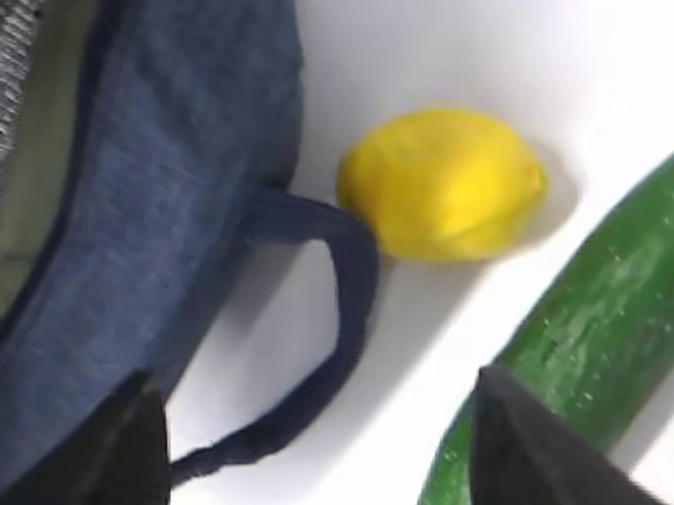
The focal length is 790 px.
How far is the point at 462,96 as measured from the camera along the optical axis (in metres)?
0.35

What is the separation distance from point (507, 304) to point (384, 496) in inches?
3.72

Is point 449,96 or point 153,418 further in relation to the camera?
point 449,96

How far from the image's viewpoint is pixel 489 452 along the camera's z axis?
0.10m

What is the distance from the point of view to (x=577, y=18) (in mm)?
319

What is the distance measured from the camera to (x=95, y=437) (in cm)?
9.5

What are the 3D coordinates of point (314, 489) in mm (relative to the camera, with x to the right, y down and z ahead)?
(-10, 105, 353)

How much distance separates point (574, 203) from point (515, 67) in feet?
0.22

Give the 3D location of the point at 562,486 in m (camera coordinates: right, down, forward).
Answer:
(0.024, 0.025, 0.085)

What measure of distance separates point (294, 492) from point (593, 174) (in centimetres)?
18.9

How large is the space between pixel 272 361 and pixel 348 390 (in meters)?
0.04

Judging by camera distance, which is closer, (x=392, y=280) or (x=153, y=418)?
(x=153, y=418)

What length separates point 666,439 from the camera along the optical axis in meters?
0.26

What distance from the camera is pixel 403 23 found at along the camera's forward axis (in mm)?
375

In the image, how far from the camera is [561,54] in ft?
1.05

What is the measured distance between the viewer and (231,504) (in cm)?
38.3

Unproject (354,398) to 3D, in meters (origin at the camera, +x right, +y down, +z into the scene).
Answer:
(0.008, 0.064, 0.348)

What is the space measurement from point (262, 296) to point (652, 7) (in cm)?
20.2

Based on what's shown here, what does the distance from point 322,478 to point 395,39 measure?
20.4 centimetres

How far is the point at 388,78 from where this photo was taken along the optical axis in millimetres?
373
